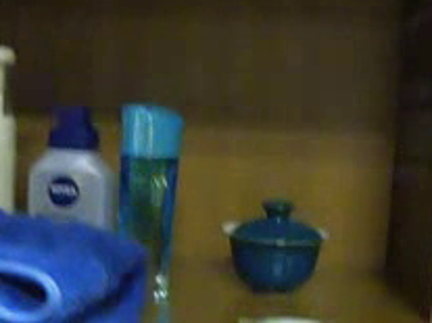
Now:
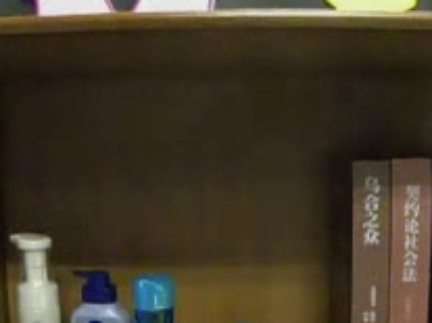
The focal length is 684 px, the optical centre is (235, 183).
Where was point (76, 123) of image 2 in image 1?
out of view
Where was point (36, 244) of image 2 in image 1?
out of view
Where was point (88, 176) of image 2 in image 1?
out of view
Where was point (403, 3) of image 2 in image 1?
out of view
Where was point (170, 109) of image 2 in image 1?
out of view
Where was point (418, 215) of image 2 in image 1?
out of view
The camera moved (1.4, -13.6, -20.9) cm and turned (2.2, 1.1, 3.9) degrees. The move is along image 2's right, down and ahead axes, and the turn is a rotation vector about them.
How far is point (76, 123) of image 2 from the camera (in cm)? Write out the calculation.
In image 1: out of view, so can't triangulate
Depth ~ 76.4 cm
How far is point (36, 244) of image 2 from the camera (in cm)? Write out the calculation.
In image 1: out of view, so can't triangulate
Depth ~ 63.5 cm
